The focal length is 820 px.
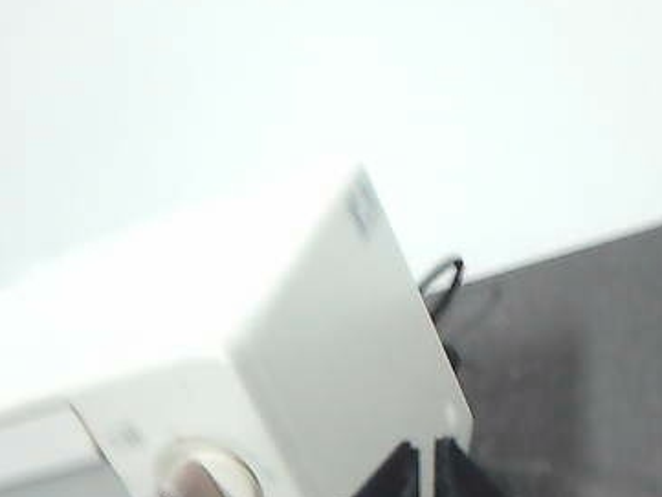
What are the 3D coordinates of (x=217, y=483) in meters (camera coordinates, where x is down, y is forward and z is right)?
(0.081, 0.290, -0.039)

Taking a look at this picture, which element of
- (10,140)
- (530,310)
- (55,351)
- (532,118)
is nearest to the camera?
(55,351)

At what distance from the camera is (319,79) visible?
2.420ft

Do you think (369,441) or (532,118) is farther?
(532,118)

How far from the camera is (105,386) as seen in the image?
0.945 feet

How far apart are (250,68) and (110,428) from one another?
19.86 inches

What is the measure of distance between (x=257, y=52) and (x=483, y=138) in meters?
0.212

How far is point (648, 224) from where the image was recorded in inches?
28.31

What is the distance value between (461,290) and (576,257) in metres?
0.111

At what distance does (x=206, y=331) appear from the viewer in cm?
28.8

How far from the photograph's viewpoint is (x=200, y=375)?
27.5cm

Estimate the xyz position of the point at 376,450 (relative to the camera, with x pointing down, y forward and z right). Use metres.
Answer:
(0.086, 0.349, 0.019)

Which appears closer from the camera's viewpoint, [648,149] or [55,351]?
[55,351]

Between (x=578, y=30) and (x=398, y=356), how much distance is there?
0.393 meters

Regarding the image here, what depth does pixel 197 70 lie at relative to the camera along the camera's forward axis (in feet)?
2.491

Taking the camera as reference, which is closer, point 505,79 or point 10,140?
point 505,79

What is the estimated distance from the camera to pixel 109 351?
31.2 cm

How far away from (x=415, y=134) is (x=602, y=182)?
172 millimetres

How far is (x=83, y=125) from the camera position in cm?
80.6

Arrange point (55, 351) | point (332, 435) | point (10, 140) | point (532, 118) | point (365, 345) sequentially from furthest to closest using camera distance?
1. point (10, 140)
2. point (532, 118)
3. point (365, 345)
4. point (55, 351)
5. point (332, 435)

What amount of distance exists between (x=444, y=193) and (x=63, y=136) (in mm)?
362

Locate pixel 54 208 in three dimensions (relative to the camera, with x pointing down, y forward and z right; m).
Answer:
(-0.039, 0.848, -0.268)

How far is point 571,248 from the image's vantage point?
74.3cm
